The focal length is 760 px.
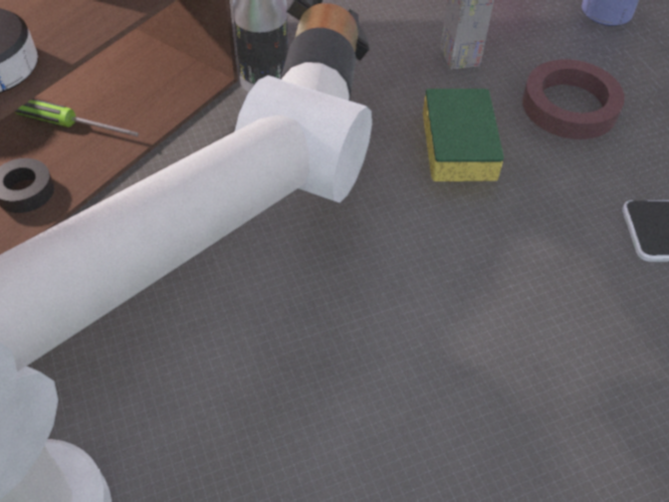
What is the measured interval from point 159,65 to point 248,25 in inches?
5.88

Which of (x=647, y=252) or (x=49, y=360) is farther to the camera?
(x=647, y=252)

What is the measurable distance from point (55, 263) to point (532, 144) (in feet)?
1.880

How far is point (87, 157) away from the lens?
0.808 meters

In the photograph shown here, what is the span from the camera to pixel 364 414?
0.640 metres

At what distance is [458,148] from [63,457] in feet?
1.548

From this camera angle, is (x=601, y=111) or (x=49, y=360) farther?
(x=601, y=111)

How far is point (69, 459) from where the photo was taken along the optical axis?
1.890ft

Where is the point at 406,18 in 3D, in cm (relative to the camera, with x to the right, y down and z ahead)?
(9.3, -30.0, 97.8)

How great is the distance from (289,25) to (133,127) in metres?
0.256

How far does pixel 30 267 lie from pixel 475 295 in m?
0.424

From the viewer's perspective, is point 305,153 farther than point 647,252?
No

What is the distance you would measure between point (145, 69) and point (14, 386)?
567 mm

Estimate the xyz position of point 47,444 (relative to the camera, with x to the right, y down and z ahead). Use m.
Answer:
(-0.219, 0.148, 0.583)

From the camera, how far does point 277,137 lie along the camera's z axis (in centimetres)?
56.0

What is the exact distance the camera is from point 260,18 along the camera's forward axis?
2.628 ft

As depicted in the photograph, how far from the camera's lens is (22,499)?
487 millimetres

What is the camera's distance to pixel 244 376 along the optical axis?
660 millimetres

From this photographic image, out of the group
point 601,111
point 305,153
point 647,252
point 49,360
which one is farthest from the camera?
point 601,111

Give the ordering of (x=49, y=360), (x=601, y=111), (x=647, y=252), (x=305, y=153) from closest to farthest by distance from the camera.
(x=305, y=153) → (x=49, y=360) → (x=647, y=252) → (x=601, y=111)

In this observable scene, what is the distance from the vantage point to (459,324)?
27.41 inches

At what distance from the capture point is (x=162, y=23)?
2.958ft

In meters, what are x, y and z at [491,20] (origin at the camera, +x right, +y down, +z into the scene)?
(0.203, -0.298, 0.979)
